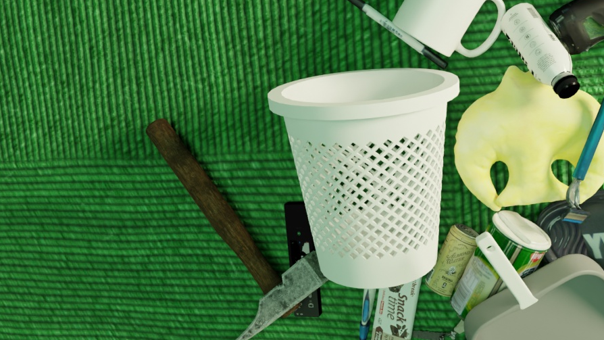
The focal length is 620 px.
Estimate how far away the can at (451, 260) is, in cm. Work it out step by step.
Opposite edges: (469, 227), (436, 293)
True span ≈ 8.7 cm
Apparent span = √((469 - 436)² + (293 - 227)²) = 74 px
Distance from the camera = focal length × true span / apparent span = 620 × 8.7 / 74 = 72.9 cm
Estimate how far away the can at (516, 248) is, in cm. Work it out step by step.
Opposite edges: (518, 213), (462, 318)
True span ≈ 13.0 cm
Apparent span = √((518 - 462)² + (318 - 213)²) = 119 px
Distance from the camera = focal length × true span / apparent span = 620 × 13.0 / 119 = 67.7 cm
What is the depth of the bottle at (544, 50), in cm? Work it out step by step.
Opposite edges: (509, 8), (574, 94)
True span ≈ 11.0 cm
Apparent span = √((574 - 509)² + (94 - 8)²) = 108 px
Distance from the camera = focal length × true span / apparent span = 620 × 11.0 / 108 = 63.1 cm
